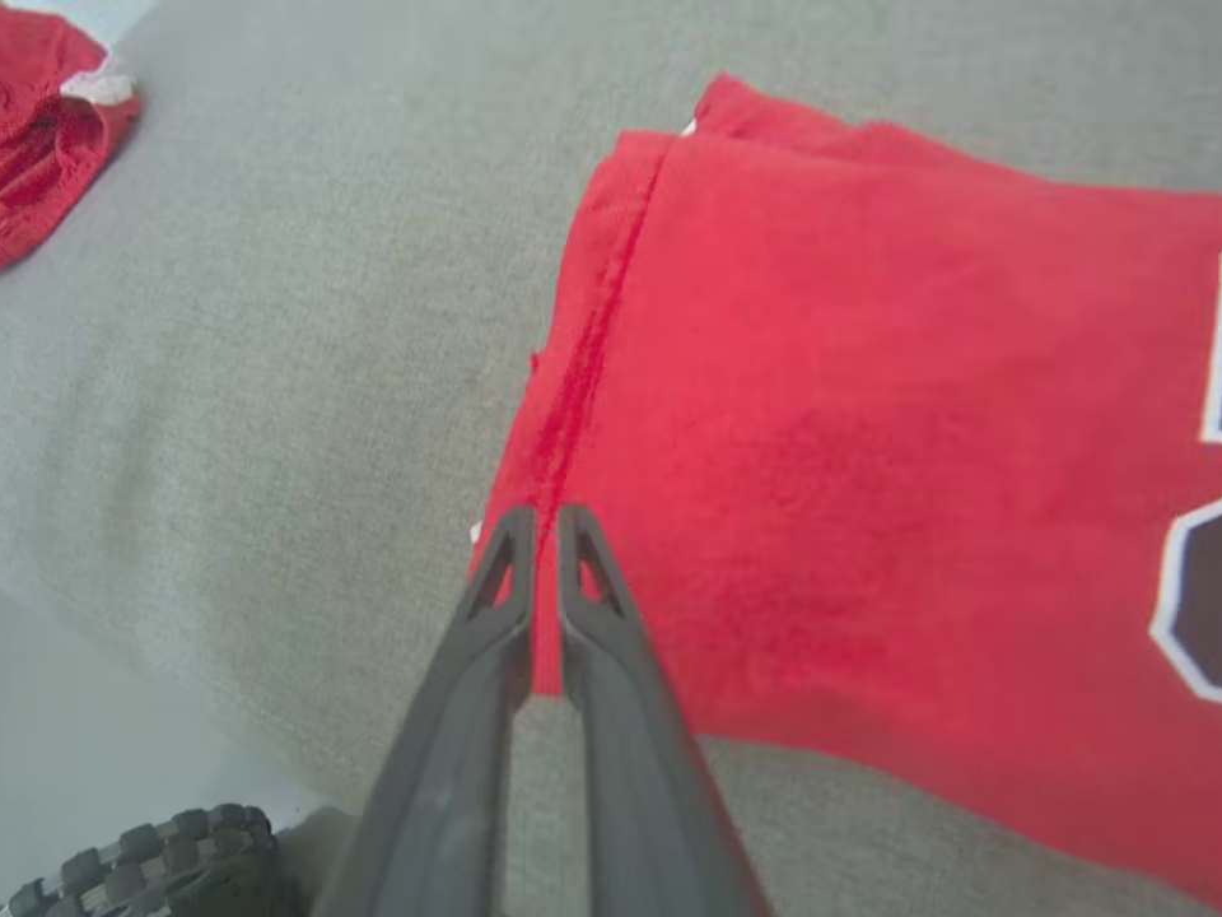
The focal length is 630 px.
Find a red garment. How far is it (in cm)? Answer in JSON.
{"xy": [948, 409], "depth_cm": 13.4}
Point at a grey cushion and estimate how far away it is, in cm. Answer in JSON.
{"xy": [190, 424], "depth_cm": 25.9}
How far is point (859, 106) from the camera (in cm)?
20.5
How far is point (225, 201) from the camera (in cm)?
29.3
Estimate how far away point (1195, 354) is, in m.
0.12
